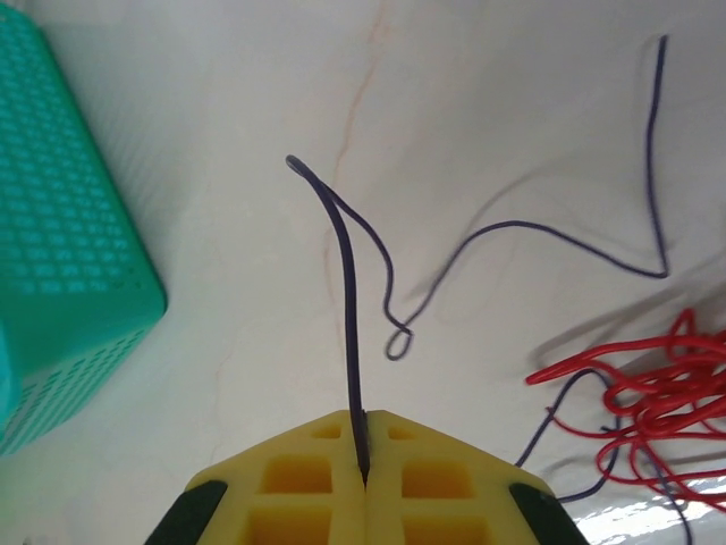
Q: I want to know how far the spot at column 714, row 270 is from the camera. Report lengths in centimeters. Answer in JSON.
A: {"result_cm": 13.5}
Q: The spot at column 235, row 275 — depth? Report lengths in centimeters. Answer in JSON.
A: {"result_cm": 25.9}
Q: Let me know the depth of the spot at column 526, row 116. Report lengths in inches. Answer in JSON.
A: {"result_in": 6.3}
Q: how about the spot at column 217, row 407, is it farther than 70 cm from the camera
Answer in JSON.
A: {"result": false}
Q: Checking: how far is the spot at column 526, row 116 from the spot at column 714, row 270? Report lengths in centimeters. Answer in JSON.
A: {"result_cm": 7.8}
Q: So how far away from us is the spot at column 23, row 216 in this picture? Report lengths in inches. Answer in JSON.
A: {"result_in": 9.4}
